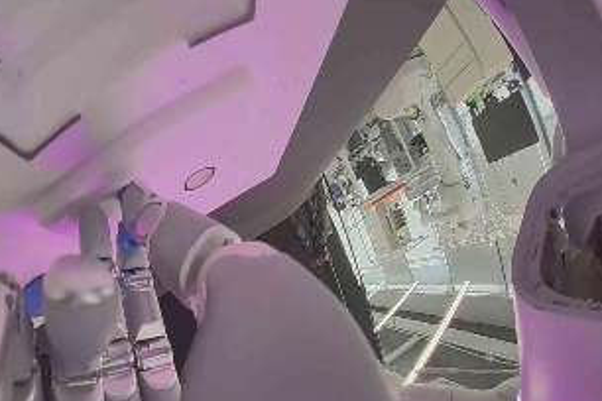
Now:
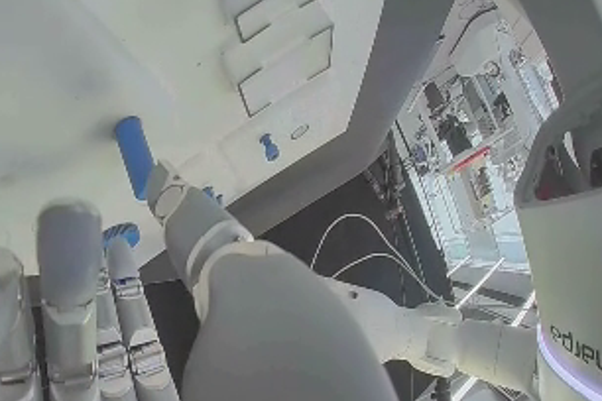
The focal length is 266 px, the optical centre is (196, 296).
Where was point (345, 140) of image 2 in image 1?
[271, 186]
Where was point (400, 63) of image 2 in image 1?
[363, 82]
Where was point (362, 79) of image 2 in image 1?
[311, 98]
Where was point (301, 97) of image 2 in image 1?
[201, 117]
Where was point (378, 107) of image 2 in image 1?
[320, 144]
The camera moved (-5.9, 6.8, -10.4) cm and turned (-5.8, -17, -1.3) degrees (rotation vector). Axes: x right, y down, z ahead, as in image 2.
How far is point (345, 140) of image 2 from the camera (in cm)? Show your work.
Same point in image 1: (271, 186)
Lens distortion: too large to triangulate
Depth by eye ≈ 35.3 cm
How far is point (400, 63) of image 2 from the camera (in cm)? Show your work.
Same point in image 1: (363, 82)
Lens distortion: too large to triangulate
Depth by eye ≈ 20.2 cm
